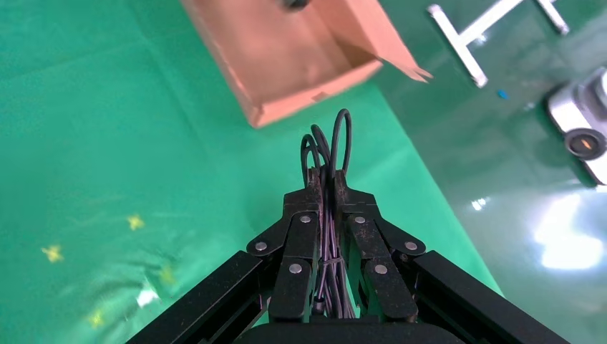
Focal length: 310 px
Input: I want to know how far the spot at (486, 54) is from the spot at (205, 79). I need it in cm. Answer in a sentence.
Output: The vector from the spot at (486, 54) to the spot at (205, 79) has a length of 187.4 centimeters.
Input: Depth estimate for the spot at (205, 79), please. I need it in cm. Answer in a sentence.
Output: In camera coordinates, the spot at (205, 79) has a depth of 36.0 centimeters.
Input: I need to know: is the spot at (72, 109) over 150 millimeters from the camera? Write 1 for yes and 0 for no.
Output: 1
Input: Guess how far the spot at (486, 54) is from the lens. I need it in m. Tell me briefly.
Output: The spot at (486, 54) is at a depth of 1.741 meters.
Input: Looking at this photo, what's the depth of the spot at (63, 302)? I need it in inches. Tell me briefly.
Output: The spot at (63, 302) sits 10.2 inches from the camera.
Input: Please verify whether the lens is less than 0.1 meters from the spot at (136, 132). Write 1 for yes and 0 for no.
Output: 0
